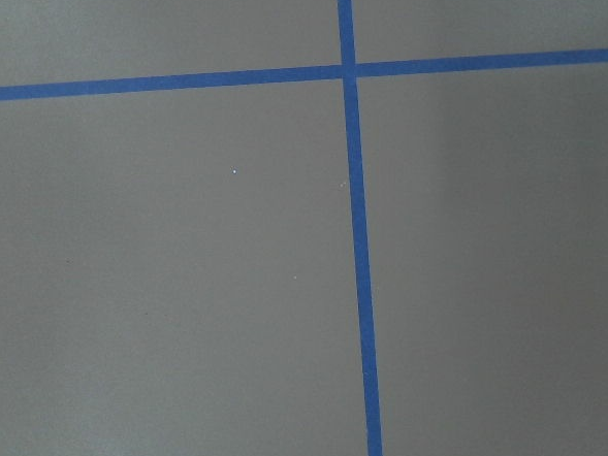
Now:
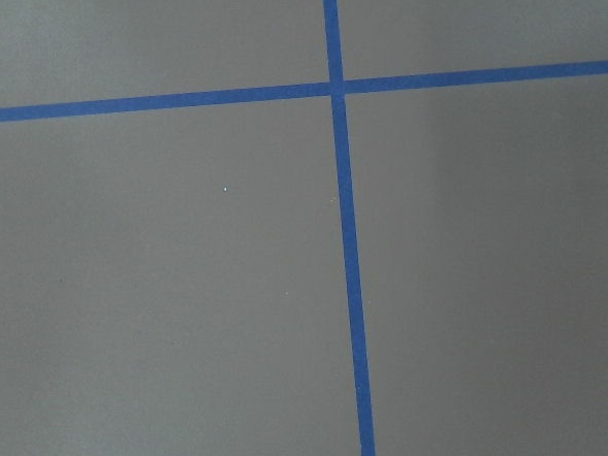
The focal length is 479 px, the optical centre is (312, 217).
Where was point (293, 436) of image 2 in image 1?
[300, 420]
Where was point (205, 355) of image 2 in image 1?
[213, 338]
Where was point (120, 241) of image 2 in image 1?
[128, 223]
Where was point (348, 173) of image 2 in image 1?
[359, 158]
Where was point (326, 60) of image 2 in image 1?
[338, 42]
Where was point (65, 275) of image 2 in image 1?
[72, 256]
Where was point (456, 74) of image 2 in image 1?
[470, 59]
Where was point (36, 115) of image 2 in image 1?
[44, 93]
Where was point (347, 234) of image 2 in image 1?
[356, 219]
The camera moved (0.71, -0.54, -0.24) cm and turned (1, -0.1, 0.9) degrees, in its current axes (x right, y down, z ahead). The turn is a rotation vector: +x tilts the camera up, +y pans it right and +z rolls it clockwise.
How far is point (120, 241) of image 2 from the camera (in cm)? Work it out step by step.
Match in image 1: (128, 223)
Lens distortion: small
Corrected for the turn = (128, 223) rotated by (-1, 0.1, -0.9) degrees = (129, 234)
Disparity in x = 129 − 120 = 9 px, too small to triangulate
Depth by eye ≈ 34.3 cm
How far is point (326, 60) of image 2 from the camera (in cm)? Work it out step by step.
Match in image 1: (338, 42)
Lens distortion: small
Corrected for the turn = (338, 42) rotated by (-1, 0.1, -0.9) degrees = (336, 51)
Disparity in x = 336 − 326 = 10 px
Pixels from centre = 336 − 312 = 24 px
Depth = (focal length × move right − pixels from centre × move ahead) / disparity = (479 × 0.71 − 24 × (-0.24)) / 10 = (340.09 − (-5.76)) / 10 = 345.85 / 10 = 34.6 cm
